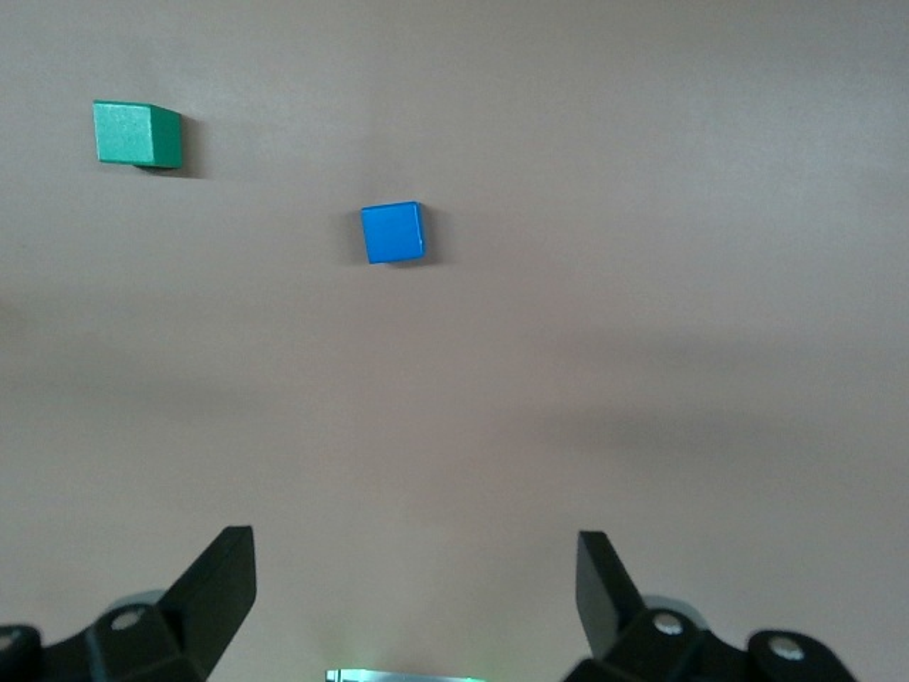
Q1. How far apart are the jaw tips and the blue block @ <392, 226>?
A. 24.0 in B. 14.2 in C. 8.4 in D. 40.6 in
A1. B. 14.2 in

